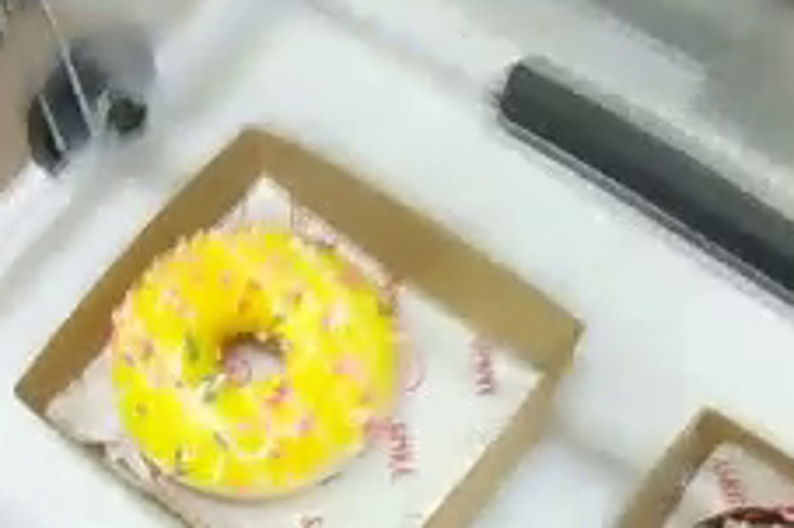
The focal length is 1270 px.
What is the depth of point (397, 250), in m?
0.432
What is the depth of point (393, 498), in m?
0.413
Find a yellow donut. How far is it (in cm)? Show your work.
Pixel: (229, 435)
Opposite edges: (113, 363), (393, 363)
Apparent span = 393 − 113 = 280 px
Physical span ≈ 9.1 cm
Depth = focal length × physical span ÷ apparent span = 1270 × 9.1 ÷ 280 = 41.3 cm
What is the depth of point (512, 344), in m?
0.422
